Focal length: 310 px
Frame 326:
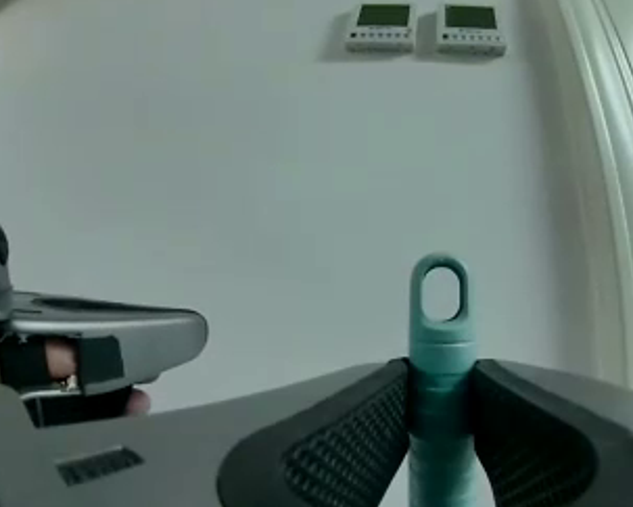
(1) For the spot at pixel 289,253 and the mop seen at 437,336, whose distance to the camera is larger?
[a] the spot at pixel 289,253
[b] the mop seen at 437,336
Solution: [a]
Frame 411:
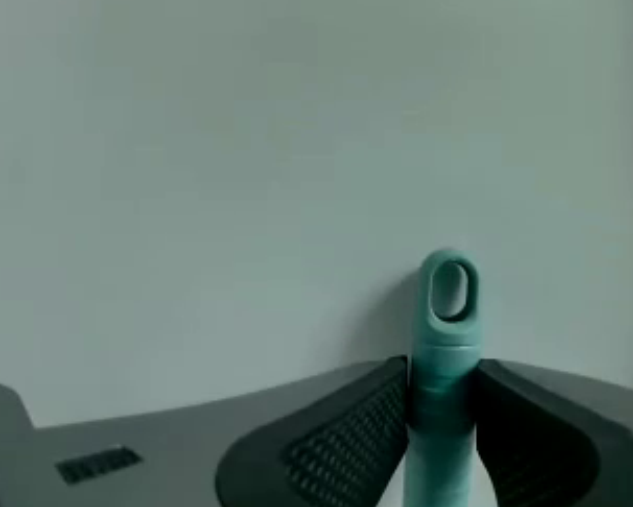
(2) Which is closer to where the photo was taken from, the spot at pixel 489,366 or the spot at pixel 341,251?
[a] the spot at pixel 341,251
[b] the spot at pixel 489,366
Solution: [b]
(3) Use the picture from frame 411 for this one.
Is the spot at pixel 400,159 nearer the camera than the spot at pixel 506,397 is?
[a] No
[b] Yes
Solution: [a]
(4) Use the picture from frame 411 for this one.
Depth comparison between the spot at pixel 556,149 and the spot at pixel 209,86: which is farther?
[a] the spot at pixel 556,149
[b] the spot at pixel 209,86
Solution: [b]
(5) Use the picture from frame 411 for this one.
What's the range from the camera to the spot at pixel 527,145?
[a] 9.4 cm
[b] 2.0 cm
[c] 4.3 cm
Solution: [a]
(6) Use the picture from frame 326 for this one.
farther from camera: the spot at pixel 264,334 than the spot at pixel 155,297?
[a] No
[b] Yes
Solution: [a]
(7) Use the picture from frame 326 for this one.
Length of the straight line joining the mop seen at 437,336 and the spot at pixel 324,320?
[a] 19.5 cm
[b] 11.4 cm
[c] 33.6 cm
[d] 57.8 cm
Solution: [a]
